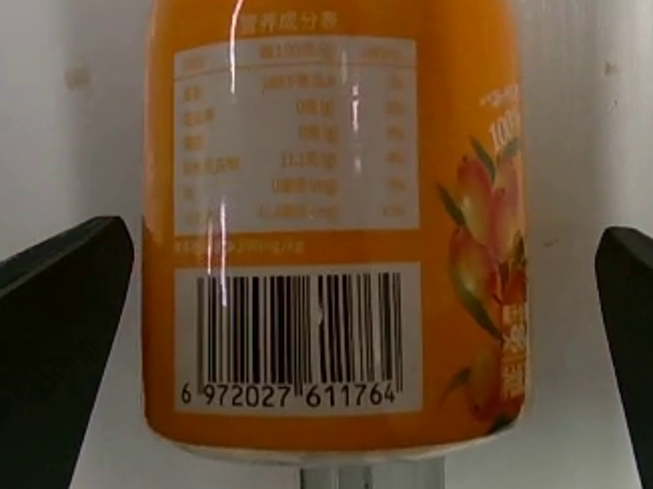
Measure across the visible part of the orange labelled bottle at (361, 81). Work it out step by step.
Real span ≈ 5.6 cm
Edge pixels: (149, 81), (517, 81)
Span in the image = 517 - 149 = 368 px
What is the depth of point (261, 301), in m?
0.10
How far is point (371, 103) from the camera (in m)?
0.11
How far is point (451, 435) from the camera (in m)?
0.10
